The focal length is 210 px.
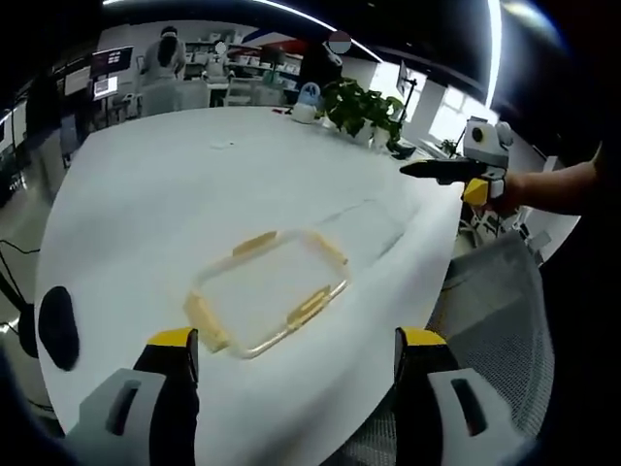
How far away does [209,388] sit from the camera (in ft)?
0.411

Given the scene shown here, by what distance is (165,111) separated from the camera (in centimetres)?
112.8

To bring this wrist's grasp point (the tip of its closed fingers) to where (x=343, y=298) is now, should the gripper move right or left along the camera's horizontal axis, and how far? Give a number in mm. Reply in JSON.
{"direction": "right", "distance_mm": 48}

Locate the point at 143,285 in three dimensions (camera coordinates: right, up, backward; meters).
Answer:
(-0.180, -0.057, -0.172)

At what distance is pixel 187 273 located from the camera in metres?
0.204

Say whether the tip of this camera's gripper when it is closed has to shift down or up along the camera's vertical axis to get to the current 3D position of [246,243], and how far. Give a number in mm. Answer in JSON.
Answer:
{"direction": "up", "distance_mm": 41}

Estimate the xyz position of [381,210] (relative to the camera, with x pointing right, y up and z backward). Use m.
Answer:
(0.167, 0.054, -0.424)

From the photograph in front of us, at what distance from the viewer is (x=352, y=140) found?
0.843 metres

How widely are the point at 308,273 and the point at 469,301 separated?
276mm

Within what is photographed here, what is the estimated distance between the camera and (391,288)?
0.265 meters

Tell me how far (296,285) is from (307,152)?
44.3cm

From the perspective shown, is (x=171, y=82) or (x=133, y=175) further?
(x=171, y=82)

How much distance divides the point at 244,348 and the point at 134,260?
0.564ft

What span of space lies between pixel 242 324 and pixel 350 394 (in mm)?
128

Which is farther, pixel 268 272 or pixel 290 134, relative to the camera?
pixel 290 134

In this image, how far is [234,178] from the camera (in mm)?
370

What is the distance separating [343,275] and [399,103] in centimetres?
86.1

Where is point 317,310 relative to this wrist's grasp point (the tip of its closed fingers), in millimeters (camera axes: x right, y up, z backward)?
(16, -29, -84)

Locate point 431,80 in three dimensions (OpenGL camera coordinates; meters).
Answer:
(3.210, 3.932, -3.334)

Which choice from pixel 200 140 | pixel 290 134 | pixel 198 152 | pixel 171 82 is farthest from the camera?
pixel 171 82

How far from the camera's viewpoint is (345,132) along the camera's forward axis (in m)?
0.887

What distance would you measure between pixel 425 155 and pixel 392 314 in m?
1.552

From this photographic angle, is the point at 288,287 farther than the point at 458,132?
No

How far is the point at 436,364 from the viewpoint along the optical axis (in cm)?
6.4

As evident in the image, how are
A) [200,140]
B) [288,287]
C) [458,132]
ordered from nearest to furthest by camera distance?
[288,287], [200,140], [458,132]

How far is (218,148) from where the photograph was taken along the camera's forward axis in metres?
0.464

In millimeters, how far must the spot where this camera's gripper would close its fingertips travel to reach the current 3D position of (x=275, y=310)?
89
